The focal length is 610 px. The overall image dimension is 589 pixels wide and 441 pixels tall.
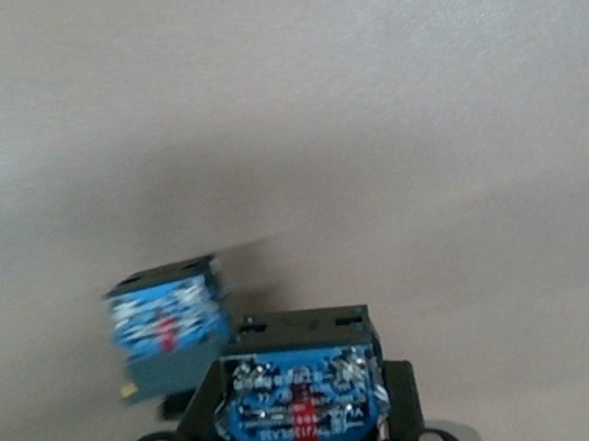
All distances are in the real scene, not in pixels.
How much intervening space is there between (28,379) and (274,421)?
6.16 inches

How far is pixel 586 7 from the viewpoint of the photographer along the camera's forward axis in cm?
20.3

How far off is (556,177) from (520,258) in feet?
0.11

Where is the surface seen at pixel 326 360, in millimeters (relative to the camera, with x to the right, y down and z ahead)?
(7, 30, 132)

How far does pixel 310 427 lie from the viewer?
0.13 m

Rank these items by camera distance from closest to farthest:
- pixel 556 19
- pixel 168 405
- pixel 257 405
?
pixel 257 405, pixel 556 19, pixel 168 405

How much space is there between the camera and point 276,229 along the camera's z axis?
23.1 cm

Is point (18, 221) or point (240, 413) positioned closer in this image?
point (240, 413)

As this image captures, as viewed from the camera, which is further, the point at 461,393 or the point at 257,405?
the point at 461,393

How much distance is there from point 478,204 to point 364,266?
4.9cm

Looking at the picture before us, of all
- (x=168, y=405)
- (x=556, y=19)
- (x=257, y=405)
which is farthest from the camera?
(x=168, y=405)

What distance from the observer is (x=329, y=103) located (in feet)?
0.72

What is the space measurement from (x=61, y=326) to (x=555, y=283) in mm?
191

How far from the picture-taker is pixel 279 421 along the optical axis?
134 mm

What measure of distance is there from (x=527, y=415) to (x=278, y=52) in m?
0.17

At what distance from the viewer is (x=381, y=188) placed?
22.4 centimetres

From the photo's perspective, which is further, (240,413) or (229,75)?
(229,75)

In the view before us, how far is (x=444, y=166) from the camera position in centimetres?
22.1

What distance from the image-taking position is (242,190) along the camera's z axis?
0.751 ft

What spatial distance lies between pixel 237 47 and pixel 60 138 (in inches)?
2.91

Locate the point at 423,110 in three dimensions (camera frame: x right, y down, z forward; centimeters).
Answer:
(4.7, -4.0, 21.7)

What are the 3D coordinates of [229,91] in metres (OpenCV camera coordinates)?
(-0.023, -0.047, 0.221)

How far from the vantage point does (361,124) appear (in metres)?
0.22
